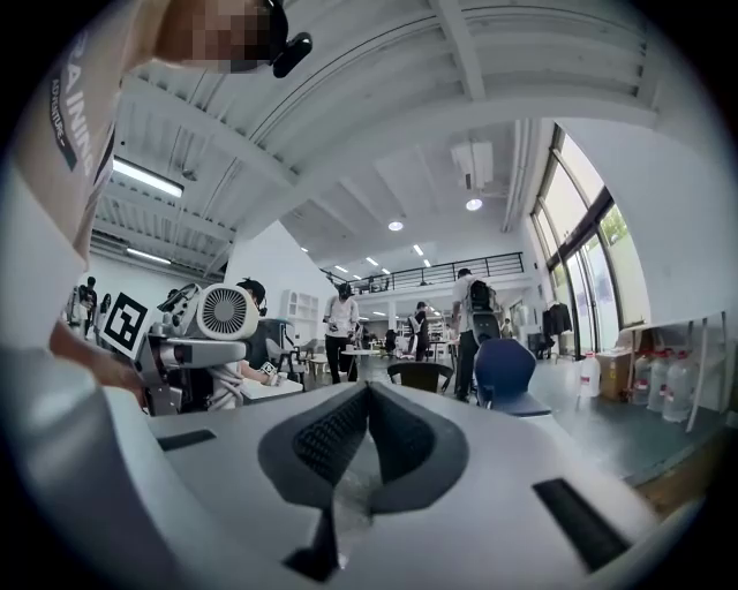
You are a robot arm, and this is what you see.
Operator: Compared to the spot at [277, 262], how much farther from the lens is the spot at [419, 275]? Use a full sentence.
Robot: Taking the spot at [277, 262] as the reference, the spot at [419, 275] is farther away by 3.59m.
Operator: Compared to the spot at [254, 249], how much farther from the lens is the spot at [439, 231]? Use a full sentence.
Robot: Taking the spot at [254, 249] as the reference, the spot at [439, 231] is farther away by 3.68m.
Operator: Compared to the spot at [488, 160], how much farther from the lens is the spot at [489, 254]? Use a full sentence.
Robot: Taking the spot at [488, 160] as the reference, the spot at [489, 254] is farther away by 2.51m.
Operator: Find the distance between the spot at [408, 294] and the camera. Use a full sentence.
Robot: From the lens, the spot at [408, 294] is about 7.07m away.
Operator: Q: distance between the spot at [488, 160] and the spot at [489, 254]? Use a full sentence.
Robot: Between the spot at [488, 160] and the spot at [489, 254], the distance is 3.58m.
